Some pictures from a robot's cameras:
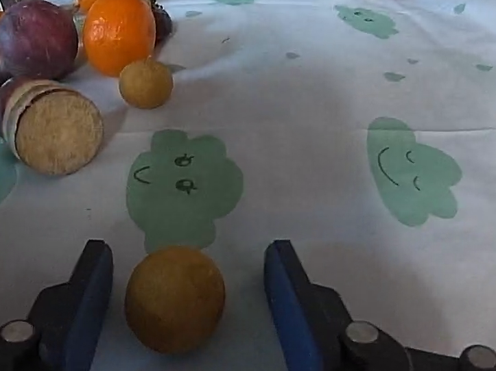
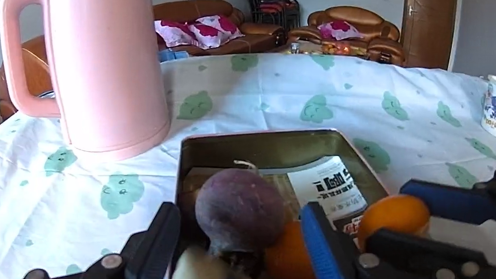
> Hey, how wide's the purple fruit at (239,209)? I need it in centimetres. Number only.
5.1
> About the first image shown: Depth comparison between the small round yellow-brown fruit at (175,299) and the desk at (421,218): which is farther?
desk
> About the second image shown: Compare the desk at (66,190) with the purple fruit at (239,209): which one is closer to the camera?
purple fruit
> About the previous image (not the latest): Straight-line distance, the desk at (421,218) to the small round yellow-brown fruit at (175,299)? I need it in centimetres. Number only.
9.9
